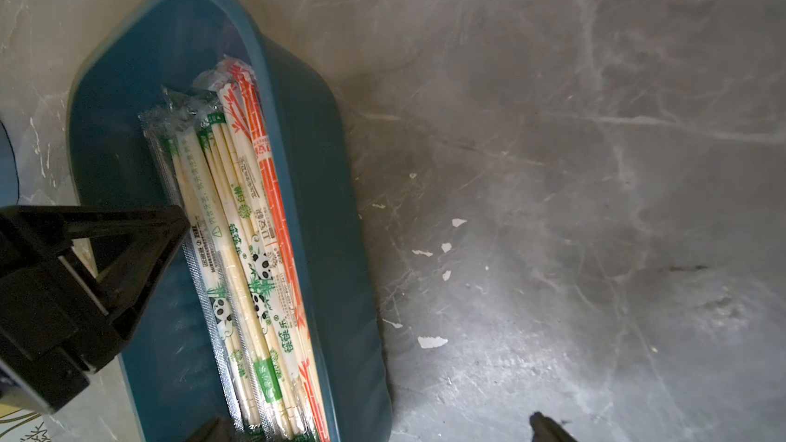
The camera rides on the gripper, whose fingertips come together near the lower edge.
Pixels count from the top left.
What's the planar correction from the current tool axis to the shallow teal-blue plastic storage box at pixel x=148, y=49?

Move the gripper 10.6 centimeters to the left and 10.3 centimeters up.

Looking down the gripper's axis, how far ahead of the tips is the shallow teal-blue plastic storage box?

11.0 centimeters.

